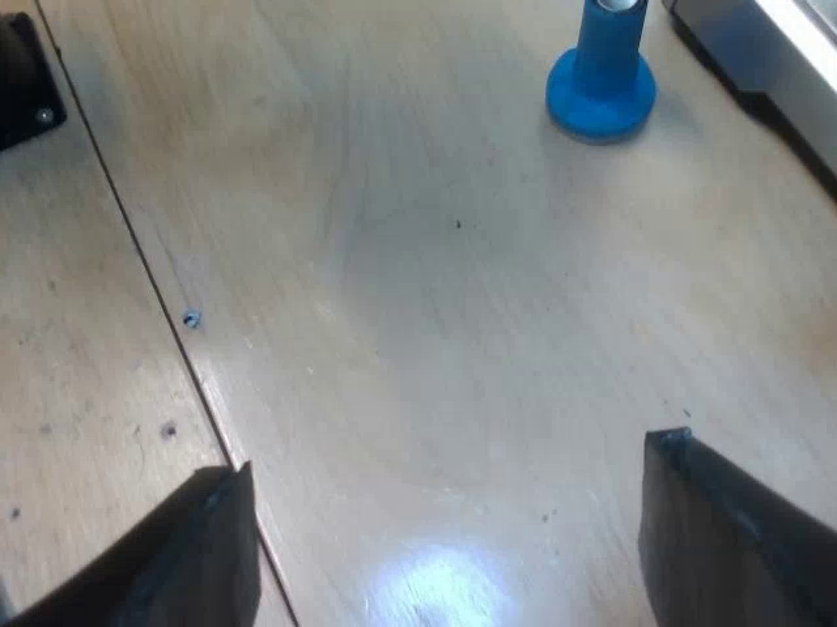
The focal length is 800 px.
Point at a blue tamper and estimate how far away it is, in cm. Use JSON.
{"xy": [602, 79], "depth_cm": 35.5}
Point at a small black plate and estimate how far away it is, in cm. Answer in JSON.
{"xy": [26, 85], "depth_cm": 40.7}
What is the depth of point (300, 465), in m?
0.33
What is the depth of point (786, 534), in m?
0.08
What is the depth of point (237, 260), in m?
0.37
